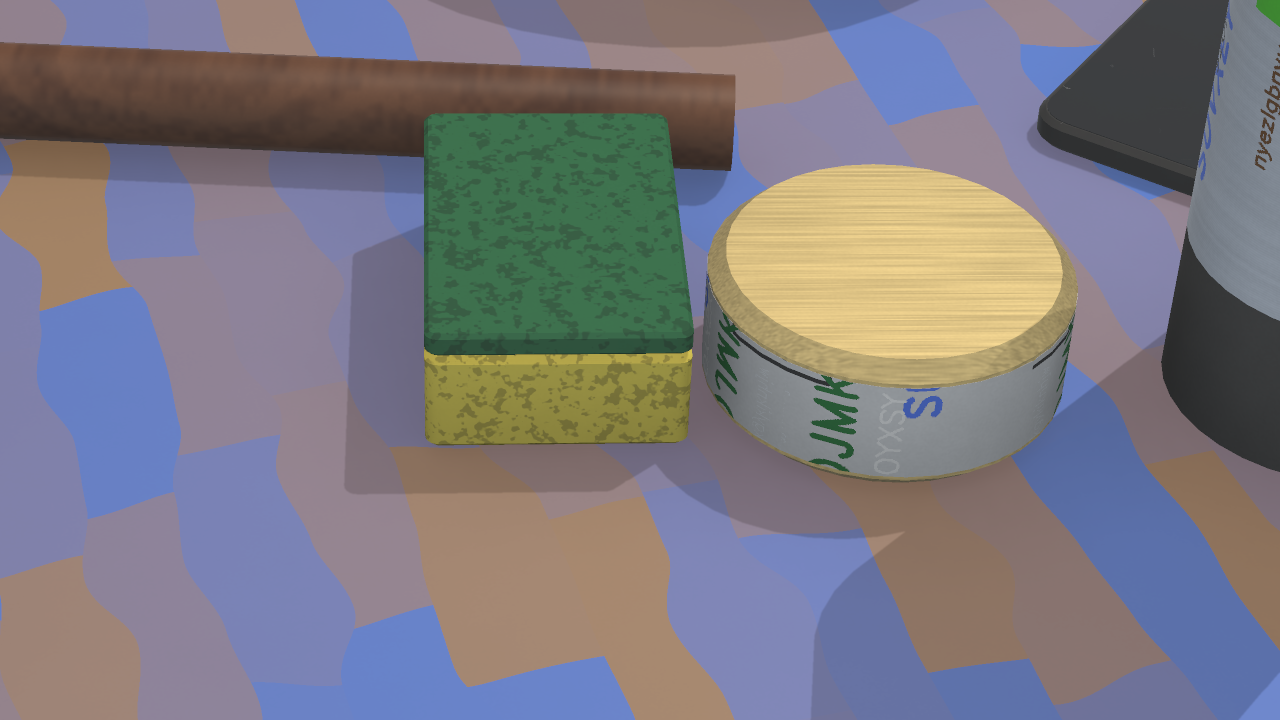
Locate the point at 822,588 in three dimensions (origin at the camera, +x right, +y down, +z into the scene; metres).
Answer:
(0.039, 0.049, 0.597)

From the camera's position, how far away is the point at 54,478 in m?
0.616

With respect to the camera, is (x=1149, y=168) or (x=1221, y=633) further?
(x=1149, y=168)

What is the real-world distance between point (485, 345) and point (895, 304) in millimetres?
92

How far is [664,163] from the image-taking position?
667mm

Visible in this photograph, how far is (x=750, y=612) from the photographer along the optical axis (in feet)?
1.935

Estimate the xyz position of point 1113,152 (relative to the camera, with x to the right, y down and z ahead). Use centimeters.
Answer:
(12.4, -5.4, 72.8)

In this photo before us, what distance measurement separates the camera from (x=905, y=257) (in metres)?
0.635

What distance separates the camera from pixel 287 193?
709 mm

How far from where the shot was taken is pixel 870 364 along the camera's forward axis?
0.605 metres

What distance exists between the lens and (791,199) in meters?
0.652

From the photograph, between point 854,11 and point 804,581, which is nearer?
point 804,581

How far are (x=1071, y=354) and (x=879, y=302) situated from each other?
0.226 ft

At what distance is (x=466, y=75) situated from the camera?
709 millimetres

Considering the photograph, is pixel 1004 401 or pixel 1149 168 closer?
pixel 1004 401

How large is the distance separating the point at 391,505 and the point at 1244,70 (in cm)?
20.8

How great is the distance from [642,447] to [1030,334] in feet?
0.300
